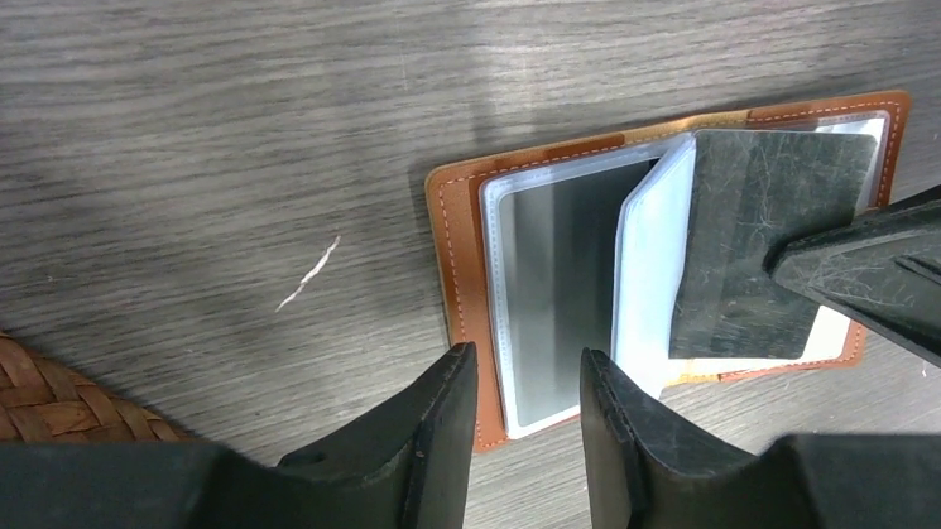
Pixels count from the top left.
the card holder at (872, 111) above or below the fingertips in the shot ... above
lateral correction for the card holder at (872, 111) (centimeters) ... 11 to the right
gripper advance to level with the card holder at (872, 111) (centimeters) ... 8
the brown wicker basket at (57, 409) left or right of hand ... left
